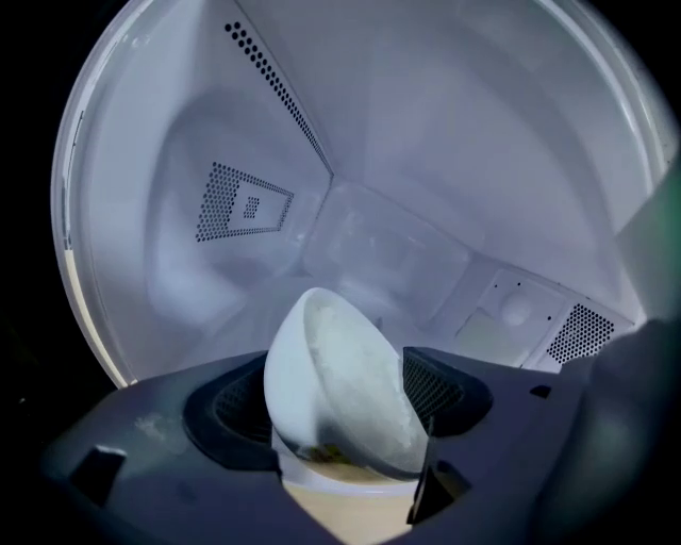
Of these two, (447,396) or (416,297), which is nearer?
(447,396)

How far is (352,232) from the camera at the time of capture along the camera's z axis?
0.823ft

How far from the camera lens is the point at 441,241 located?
230mm

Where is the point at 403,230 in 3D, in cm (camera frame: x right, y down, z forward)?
(9.6, -6.4, 23.8)

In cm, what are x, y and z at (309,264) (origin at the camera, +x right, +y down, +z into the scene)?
(-5.6, -1.2, 26.7)

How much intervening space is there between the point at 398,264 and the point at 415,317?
10.7 centimetres

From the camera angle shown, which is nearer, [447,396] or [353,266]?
[447,396]

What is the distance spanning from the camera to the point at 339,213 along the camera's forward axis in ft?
0.801

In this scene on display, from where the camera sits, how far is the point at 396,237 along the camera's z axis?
0.799ft

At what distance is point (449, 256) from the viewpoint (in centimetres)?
23.5

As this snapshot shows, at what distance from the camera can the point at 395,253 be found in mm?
252

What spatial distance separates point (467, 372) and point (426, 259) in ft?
0.743

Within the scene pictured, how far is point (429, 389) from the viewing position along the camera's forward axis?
0.191 feet

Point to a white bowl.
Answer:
(342, 384)

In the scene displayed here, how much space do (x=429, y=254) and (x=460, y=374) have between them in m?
0.228

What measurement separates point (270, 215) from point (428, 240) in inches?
8.90

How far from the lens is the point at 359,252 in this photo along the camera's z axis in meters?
0.259

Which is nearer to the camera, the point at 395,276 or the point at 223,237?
the point at 223,237
